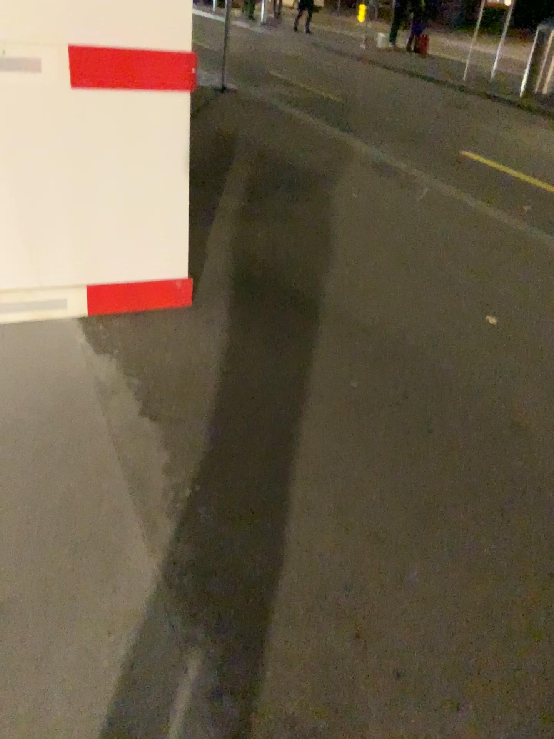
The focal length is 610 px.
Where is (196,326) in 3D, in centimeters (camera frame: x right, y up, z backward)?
(-36, 16, -277)

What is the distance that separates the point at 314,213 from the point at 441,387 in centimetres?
236

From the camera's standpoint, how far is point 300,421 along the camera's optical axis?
7.47 ft

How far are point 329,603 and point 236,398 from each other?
36.6 inches

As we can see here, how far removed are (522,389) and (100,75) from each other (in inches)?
85.1

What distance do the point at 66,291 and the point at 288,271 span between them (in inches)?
50.5

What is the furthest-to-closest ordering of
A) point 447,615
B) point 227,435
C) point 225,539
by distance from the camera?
point 227,435 > point 225,539 > point 447,615

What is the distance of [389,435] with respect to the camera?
89.6 inches

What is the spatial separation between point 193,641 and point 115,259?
5.95ft

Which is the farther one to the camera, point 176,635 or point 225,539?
point 225,539

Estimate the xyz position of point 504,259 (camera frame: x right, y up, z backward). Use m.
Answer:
(1.58, 0.70, -4.19)

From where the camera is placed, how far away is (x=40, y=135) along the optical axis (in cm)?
238

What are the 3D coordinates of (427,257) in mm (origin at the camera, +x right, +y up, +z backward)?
(1008, 697, -4062)

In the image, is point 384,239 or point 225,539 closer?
point 225,539

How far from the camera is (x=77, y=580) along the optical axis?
157cm

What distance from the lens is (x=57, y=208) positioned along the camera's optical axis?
2547mm

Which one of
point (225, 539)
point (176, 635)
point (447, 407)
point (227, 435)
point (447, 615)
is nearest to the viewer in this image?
point (176, 635)

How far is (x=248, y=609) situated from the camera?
5.14ft

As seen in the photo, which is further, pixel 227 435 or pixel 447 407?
pixel 447 407

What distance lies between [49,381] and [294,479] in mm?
991

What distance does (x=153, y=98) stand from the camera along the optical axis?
2479mm

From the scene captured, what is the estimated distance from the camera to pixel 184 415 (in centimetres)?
220

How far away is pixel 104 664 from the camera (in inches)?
55.0
